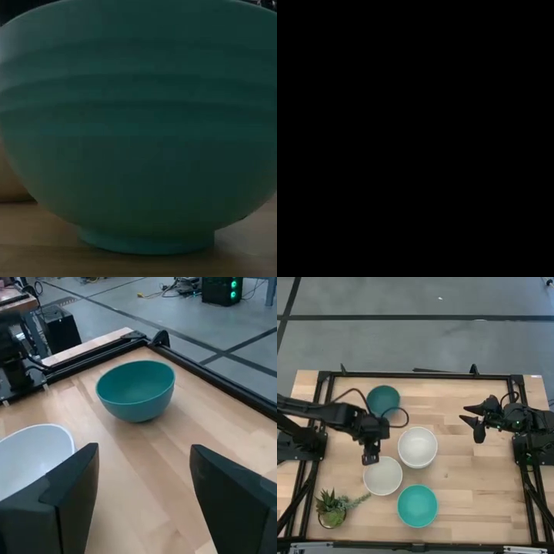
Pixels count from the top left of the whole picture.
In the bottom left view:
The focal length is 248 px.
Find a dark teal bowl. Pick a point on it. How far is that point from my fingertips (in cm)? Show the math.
Where the fingertips would meet: pixel (148, 457), depth ≈ 10.9 cm
Dark teal bowl: pixel (136, 389), depth ≈ 53.8 cm
Forward = object depth - fingertip depth = 53.8 - 10.9 = 42.9 cm
Right of the fingertips ≈ 1.7 cm
Down from the fingertips ≈ -7.5 cm
Straight-line distance = sqrt(forward^2 + right^2 + down^2) = sqrt(42.9^2 + 1.7^2 + (-7.5)^2) = 43.6 cm
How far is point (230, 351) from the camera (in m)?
2.47
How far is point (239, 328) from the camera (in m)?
2.79
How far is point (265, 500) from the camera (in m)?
0.06
